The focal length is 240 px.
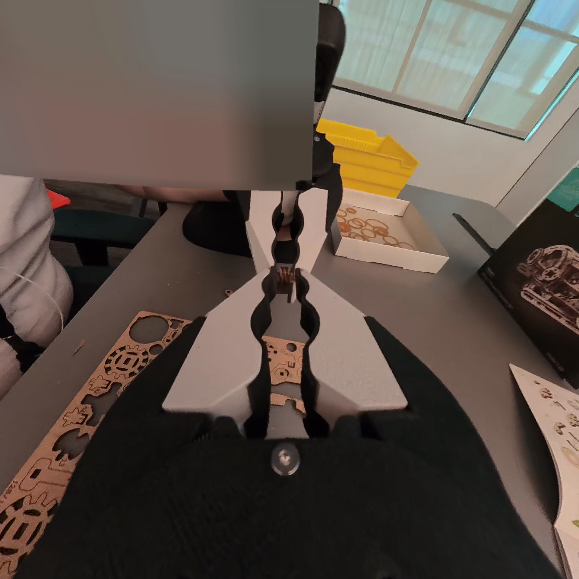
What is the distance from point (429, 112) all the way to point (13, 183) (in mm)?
3201

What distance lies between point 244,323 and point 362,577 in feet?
0.225

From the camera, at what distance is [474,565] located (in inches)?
1.48

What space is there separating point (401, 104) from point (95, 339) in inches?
122.70

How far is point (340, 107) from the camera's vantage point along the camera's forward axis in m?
2.357

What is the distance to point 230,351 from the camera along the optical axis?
8.0 cm

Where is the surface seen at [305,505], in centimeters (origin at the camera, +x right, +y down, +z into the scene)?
(0.3, 3.9, 4.4)

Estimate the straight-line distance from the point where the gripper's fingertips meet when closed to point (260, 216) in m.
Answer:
0.064

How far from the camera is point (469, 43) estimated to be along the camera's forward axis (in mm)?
2090

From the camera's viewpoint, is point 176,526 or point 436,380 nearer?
point 176,526

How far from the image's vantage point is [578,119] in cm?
227.8

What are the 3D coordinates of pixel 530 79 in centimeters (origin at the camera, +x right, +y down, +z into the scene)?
(222.0, -193.2, 223.4)

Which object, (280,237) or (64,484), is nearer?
(64,484)

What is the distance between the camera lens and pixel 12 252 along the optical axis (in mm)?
237

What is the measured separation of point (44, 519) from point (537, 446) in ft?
1.196

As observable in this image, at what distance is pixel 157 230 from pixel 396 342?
1.101ft

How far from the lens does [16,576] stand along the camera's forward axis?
0.040 metres

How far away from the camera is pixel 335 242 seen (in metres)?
0.371

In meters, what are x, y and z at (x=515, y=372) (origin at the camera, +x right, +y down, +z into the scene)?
(0.252, 0.092, 0.270)

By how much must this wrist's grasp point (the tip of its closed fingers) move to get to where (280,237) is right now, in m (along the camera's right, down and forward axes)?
(-0.008, -0.046, 0.123)

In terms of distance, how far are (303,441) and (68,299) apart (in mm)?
405

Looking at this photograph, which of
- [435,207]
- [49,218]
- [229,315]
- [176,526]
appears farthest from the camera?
[435,207]

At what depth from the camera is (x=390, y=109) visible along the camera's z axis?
7.747 feet

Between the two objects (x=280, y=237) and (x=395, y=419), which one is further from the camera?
(x=280, y=237)

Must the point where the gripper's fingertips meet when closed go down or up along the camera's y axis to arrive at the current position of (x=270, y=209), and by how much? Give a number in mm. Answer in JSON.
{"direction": "up", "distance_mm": 52}

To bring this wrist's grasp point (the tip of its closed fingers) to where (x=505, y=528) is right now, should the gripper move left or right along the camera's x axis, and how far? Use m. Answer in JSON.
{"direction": "right", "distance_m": 0.041}

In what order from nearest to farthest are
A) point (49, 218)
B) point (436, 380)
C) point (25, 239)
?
point (436, 380) < point (25, 239) < point (49, 218)
